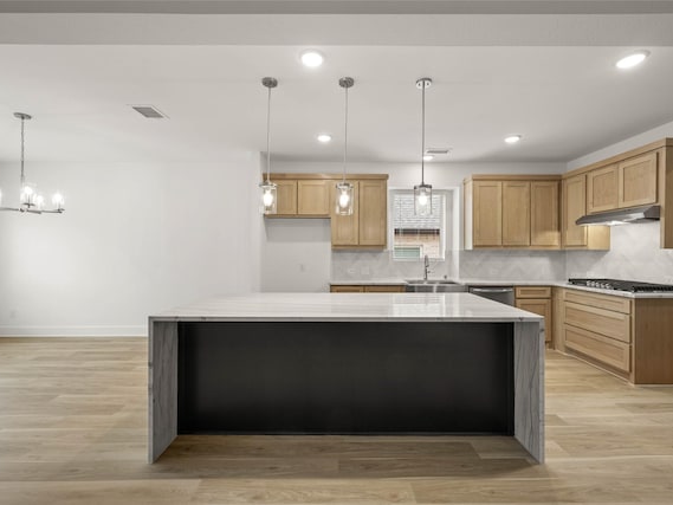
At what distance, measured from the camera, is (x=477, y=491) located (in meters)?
2.12

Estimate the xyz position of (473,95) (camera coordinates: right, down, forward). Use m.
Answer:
(1.14, -1.31, 3.46)

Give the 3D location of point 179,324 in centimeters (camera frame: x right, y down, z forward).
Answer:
(-105, 48, 281)

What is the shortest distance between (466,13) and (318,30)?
2.41 ft

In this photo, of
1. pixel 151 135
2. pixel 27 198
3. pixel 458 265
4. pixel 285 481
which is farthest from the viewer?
pixel 458 265

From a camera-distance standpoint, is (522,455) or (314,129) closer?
(522,455)

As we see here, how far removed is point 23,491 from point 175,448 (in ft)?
2.48

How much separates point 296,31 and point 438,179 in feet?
13.6

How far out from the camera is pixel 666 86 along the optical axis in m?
3.27

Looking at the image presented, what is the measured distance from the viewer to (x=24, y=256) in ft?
20.2

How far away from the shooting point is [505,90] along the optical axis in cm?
335

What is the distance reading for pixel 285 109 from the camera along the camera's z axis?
382cm

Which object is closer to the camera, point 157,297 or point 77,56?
point 77,56

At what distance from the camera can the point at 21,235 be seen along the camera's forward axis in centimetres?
617

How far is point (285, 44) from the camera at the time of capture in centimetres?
228

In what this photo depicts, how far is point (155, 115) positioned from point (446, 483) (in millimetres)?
3919

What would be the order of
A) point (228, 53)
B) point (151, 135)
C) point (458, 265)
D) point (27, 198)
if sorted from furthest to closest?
point (458, 265), point (151, 135), point (27, 198), point (228, 53)

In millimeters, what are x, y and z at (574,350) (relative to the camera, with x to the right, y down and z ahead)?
(2827, 1167, 4937)

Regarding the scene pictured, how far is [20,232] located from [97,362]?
2.90 meters

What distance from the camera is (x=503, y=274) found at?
19.4 ft

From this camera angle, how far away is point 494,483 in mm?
2197

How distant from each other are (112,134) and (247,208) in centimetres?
204

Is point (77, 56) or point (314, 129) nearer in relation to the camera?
point (77, 56)
